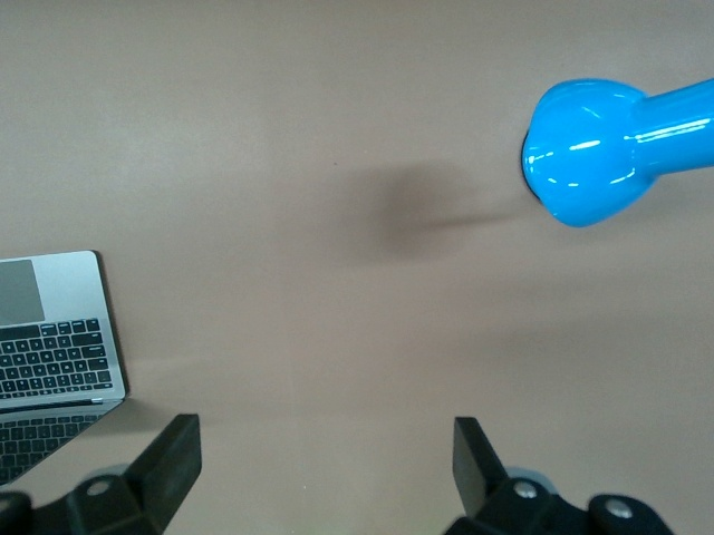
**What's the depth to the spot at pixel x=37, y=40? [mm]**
529 mm.

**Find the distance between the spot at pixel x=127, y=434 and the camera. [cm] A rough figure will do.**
62 cm.

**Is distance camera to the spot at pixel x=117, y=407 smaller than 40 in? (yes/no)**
Yes.

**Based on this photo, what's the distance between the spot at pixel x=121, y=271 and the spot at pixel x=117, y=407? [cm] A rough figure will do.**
20 cm.

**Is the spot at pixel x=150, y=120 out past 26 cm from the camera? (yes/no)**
Yes.

